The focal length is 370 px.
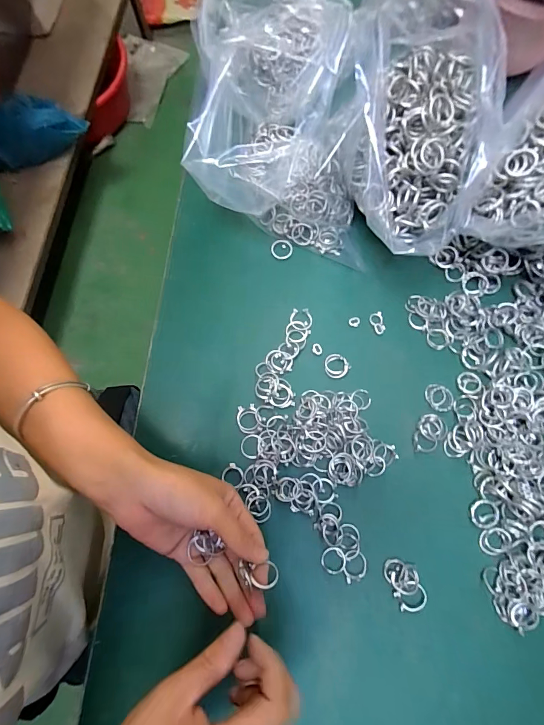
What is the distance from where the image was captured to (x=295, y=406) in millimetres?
350

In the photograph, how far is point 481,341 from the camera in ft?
1.192

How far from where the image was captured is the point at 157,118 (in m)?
1.360

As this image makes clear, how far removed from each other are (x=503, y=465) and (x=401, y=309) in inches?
6.81

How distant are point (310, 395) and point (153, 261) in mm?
1036

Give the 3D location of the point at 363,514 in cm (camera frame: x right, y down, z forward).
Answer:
(8.1, 13.5, 32.0)

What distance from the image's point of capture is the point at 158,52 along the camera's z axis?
1444mm

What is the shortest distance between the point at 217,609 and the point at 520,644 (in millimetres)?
247

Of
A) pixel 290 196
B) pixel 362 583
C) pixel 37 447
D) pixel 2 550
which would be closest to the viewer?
pixel 2 550

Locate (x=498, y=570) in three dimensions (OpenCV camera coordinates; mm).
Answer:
(192, 177, 304)

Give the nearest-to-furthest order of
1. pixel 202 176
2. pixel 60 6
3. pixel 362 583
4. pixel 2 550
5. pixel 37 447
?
1. pixel 2 550
2. pixel 37 447
3. pixel 362 583
4. pixel 202 176
5. pixel 60 6

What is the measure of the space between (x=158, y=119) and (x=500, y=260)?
139.0 cm

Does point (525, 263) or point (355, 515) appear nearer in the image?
point (355, 515)

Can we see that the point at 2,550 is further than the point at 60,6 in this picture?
No

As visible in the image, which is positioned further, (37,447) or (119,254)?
(119,254)

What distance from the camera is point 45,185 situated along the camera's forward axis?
1030 millimetres

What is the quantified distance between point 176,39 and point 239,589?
72.36 inches

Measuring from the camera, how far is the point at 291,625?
295mm

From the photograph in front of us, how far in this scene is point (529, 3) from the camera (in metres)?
0.377

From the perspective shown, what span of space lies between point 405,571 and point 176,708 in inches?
7.82

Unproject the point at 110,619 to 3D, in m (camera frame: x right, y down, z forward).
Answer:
(-0.135, 0.218, 0.300)

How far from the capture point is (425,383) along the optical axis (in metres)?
0.355

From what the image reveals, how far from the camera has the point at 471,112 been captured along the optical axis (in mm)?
324
